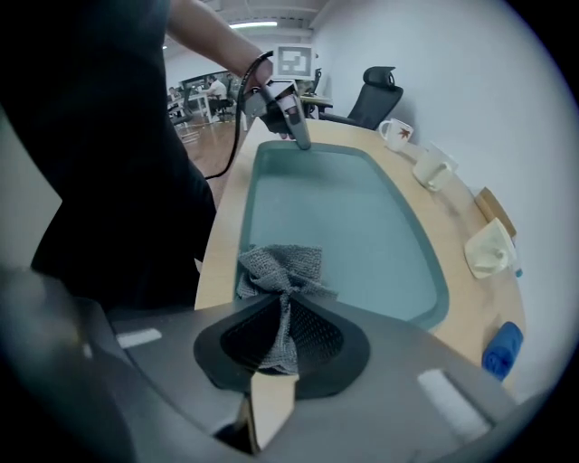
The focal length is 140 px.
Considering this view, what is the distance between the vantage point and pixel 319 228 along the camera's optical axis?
0.517 ft

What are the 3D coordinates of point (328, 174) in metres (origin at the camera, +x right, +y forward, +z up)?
(0.070, 0.222, 0.094)

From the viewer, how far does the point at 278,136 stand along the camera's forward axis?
30.0 centimetres

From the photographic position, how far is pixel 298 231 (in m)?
0.154

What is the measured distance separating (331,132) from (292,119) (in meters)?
0.221

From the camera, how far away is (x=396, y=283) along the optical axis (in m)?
0.122

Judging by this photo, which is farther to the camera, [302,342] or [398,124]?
[398,124]

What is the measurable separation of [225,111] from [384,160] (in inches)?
148.13

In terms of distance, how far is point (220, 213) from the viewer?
0.522 feet

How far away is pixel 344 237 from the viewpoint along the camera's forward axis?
152mm

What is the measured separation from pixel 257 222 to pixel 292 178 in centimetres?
9.8

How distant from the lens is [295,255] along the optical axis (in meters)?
0.122

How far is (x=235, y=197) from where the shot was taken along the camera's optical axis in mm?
175

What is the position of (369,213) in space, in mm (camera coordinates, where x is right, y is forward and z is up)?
(115, 176, 21)

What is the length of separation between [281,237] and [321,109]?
135.1 cm

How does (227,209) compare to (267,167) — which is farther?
(267,167)

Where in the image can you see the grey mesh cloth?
[283, 269]

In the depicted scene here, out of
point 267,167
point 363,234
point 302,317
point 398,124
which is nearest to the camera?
point 302,317
